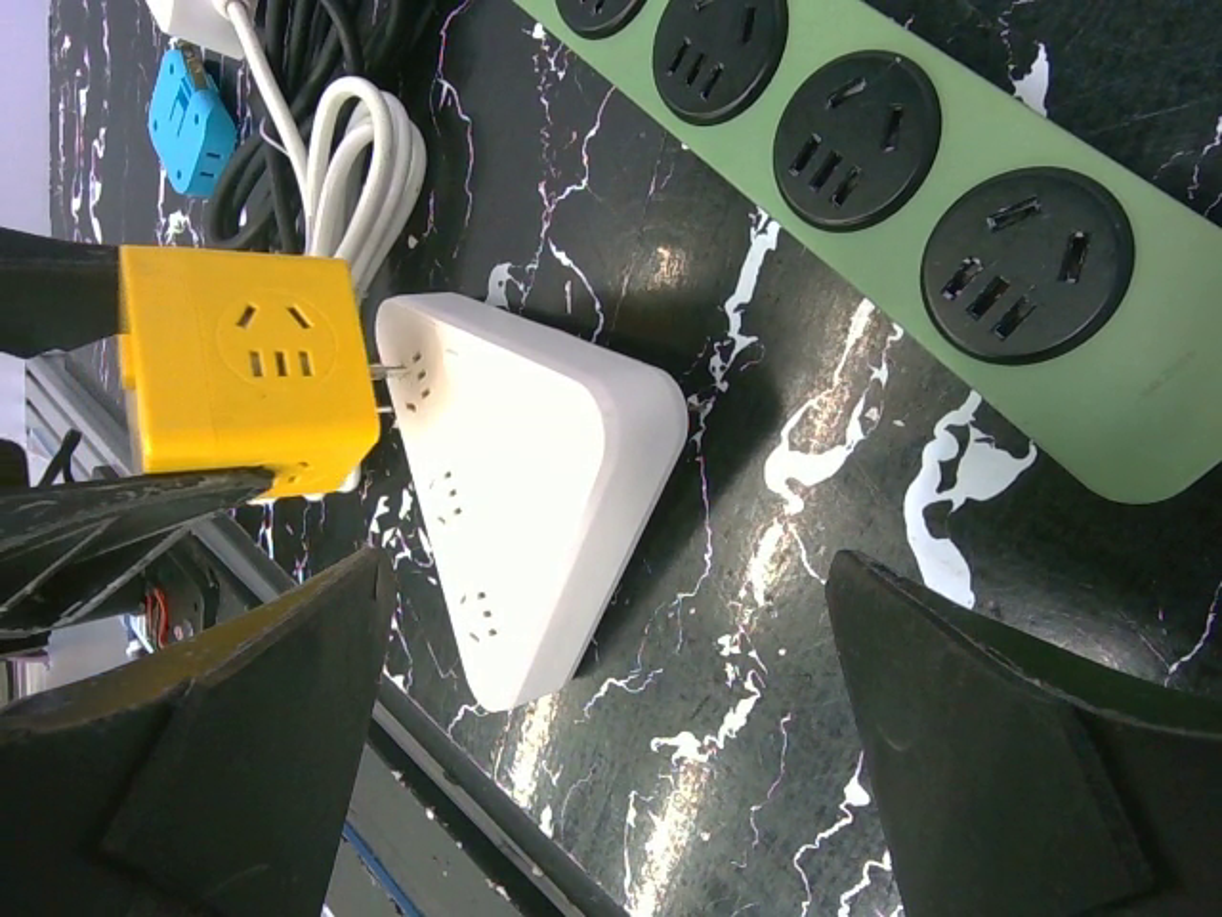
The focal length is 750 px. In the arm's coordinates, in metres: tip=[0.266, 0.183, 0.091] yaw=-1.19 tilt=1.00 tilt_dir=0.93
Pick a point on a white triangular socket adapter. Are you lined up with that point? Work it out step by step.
White triangular socket adapter: pixel (545, 438)
Going straight down, the gripper lands at: (792, 517)
Gap right in the image ≈ -0.049 m
Gap up in the image ≈ 0.023 m
Image right, in the arm's axes = (cos(yaw), sin(yaw)) = (cos(-1.19), sin(-1.19)) = (0.372, -0.928)
Image up, in the arm's axes = (-sin(yaw), cos(yaw)) = (0.928, 0.372)
Move = gap right * image right + gap up * image up = -0.049 * (0.372, -0.928) + 0.023 * (0.928, 0.372) = (0.003, 0.054) m
Goal = tip + move = (0.266, 0.183) + (0.003, 0.054) = (0.269, 0.237) m
Distance to move = sqrt(0.003^2 + 0.054^2) = 0.054 m
Lined up (within 0.02 m)? 0.054 >= 0.02, so no
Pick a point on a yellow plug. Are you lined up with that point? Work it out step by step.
Yellow plug: pixel (243, 362)
Going straight down, the gripper lands at: (792, 517)
Gap right in the image ≈ -0.110 m
Gap up in the image ≈ 0.045 m
Image right, in the arm's axes = (cos(yaw), sin(yaw)) = (cos(-1.19), sin(-1.19)) = (0.372, -0.928)
Image up, in the arm's axes = (-sin(yaw), cos(yaw)) = (0.928, 0.372)
Move = gap right * image right + gap up * image up = -0.110 * (0.372, -0.928) + 0.045 * (0.928, 0.372) = (0.001, 0.119) m
Goal = tip + move = (0.266, 0.183) + (0.001, 0.119) = (0.267, 0.302) m
Distance to move = sqrt(0.001^2 + 0.119^2) = 0.119 m
Lined up (within 0.02 m)? 0.119 >= 0.02, so no
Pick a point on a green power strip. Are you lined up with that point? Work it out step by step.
Green power strip: pixel (1121, 409)
Going straight down, the gripper lands at: (792, 517)
Gap right in the image ≈ 0.081 m
Gap up in the image ≈ 0.030 m
Image right, in the arm's axes = (cos(yaw), sin(yaw)) = (cos(-1.19), sin(-1.19)) = (0.372, -0.928)
Image up, in the arm's axes = (-sin(yaw), cos(yaw)) = (0.928, 0.372)
Move = gap right * image right + gap up * image up = 0.081 * (0.372, -0.928) + 0.030 * (0.928, 0.372) = (0.058, -0.064) m
Goal = tip + move = (0.266, 0.183) + (0.058, -0.064) = (0.324, 0.119) m
Distance to move = sqrt(0.058^2 + (-0.064)^2) = 0.086 m
Lined up (within 0.02 m)? 0.086 >= 0.02, so no
